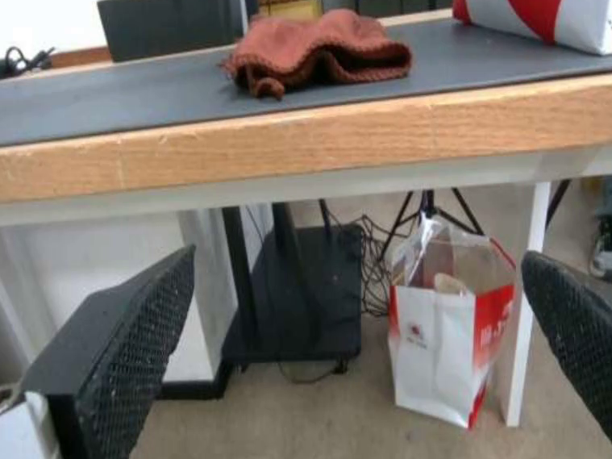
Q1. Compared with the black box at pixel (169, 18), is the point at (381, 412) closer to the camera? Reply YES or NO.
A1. NO

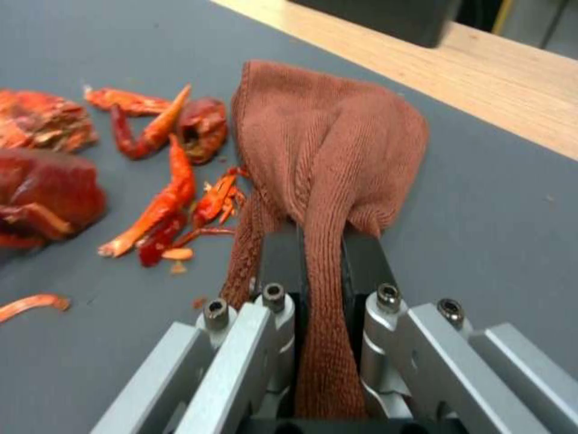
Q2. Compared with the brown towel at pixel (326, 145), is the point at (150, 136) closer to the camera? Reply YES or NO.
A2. NO

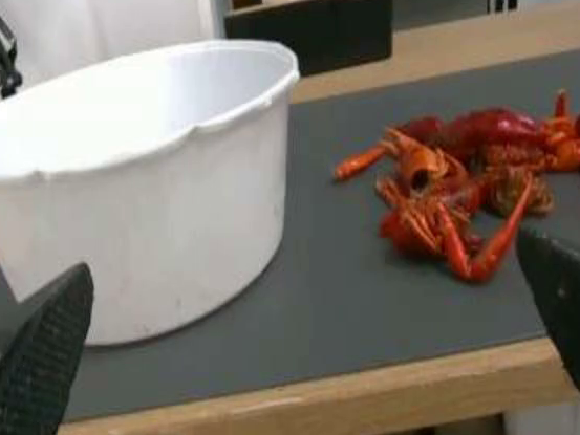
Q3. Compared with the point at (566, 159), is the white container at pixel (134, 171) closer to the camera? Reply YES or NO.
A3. YES

